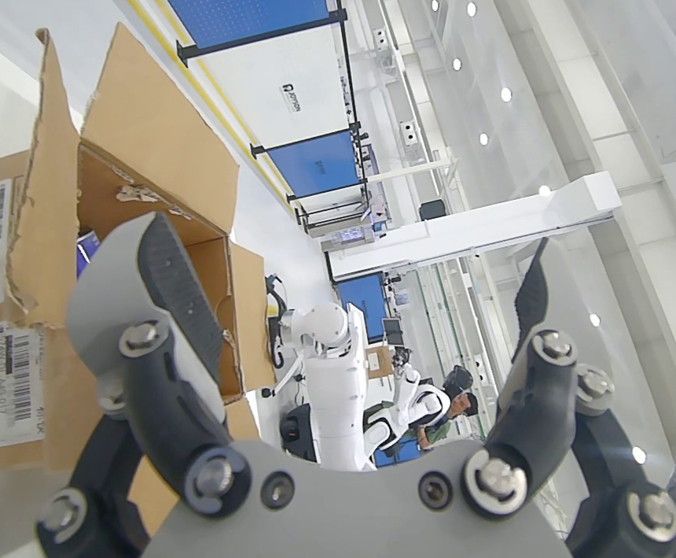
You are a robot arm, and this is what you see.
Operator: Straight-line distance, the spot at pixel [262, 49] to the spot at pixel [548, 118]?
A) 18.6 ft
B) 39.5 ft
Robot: A
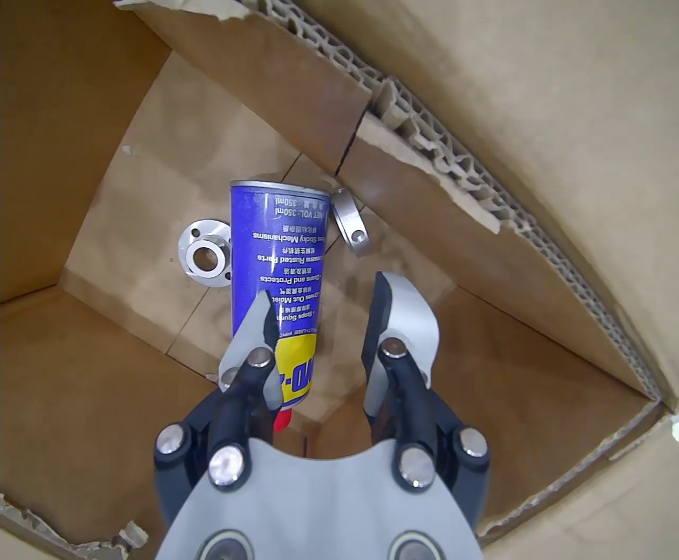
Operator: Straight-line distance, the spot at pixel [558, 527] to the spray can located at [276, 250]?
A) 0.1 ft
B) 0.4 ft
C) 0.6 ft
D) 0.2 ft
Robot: C
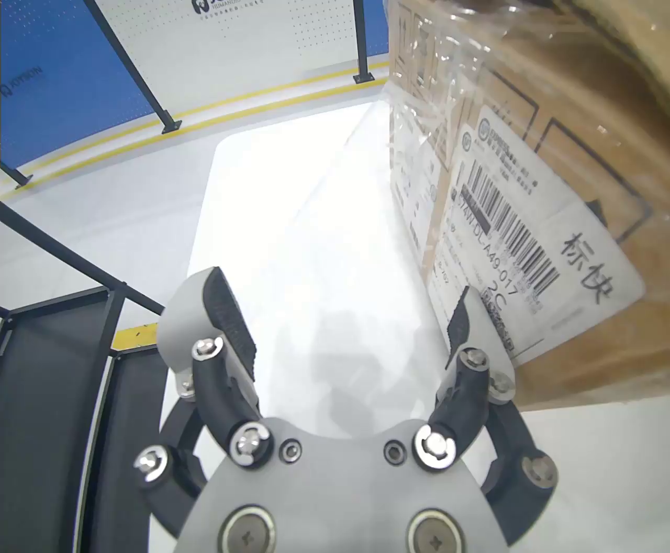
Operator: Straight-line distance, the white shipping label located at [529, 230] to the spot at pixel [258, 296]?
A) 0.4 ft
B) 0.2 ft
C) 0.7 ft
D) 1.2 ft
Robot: C
